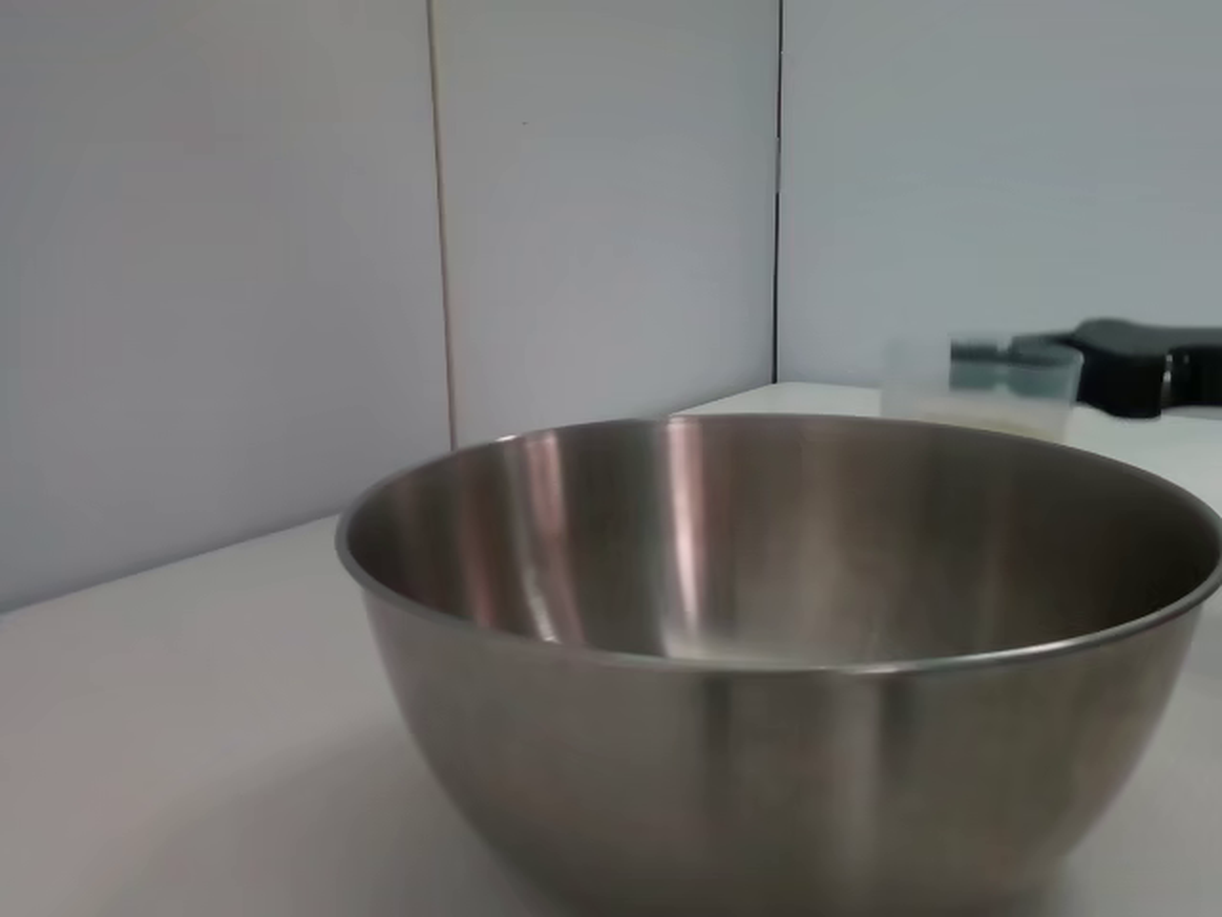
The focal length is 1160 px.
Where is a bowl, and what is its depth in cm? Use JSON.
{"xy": [783, 648], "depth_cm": 39.8}
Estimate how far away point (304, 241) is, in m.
0.59
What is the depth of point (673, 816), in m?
0.22
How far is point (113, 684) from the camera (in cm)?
42.6
